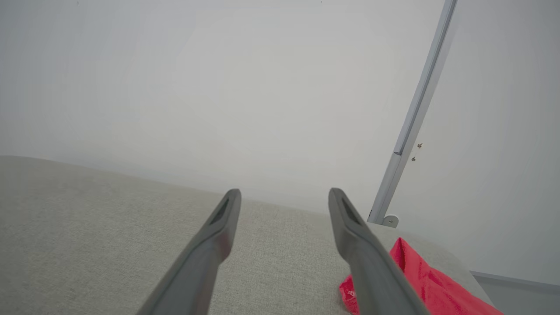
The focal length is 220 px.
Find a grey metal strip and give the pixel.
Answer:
[415,114]

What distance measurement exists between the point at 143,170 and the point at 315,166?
482mm

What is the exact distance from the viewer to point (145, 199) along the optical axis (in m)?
0.384

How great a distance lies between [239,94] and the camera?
50.4 centimetres

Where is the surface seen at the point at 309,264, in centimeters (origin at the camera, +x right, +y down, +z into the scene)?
(4.3, 14.8, 29.8)

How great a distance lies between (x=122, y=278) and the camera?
0.787 ft

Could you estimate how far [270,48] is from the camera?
1.500 feet

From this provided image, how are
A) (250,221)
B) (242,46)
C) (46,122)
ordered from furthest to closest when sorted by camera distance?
1. (46,122)
2. (242,46)
3. (250,221)

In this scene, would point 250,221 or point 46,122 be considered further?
point 46,122

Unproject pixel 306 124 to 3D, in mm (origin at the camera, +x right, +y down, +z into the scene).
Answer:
(66, -78, 516)

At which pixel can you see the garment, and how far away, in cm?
(419, 279), 24.9 cm

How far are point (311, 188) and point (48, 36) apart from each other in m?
0.755

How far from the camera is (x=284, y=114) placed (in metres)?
0.512

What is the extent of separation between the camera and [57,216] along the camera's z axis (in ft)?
1.035

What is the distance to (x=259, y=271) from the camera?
0.277m

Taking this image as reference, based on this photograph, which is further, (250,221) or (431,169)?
(431,169)

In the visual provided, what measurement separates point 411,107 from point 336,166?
218 mm

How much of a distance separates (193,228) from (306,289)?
184 mm

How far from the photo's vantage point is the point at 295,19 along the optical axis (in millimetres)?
430
